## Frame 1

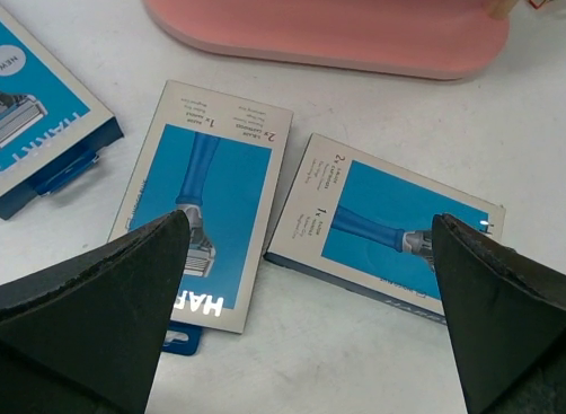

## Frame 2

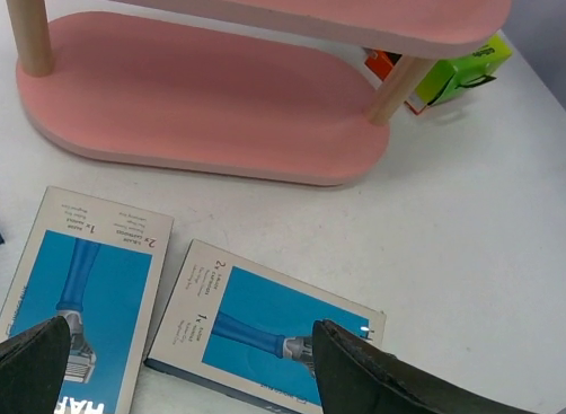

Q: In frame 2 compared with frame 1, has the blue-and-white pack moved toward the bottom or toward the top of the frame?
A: toward the bottom
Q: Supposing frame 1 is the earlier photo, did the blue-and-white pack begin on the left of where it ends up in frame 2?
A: no
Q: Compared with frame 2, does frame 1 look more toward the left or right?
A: left
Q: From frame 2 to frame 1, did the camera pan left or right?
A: left
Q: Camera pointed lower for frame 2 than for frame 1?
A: no
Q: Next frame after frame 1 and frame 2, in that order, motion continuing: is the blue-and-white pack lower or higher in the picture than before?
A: lower
